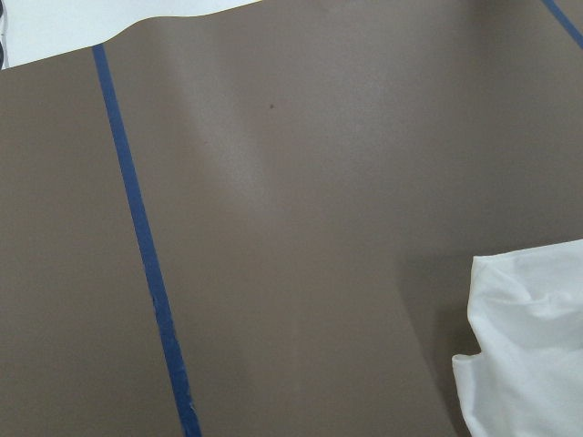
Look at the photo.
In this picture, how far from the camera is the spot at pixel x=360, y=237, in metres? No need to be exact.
0.30 m
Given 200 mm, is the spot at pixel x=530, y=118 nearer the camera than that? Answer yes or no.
no
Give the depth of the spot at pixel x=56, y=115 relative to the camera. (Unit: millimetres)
340 mm
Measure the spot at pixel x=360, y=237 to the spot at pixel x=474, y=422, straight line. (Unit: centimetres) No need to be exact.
13 cm
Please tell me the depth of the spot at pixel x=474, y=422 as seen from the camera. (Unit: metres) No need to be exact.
0.25 m
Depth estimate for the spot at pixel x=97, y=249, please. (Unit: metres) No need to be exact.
0.29 m
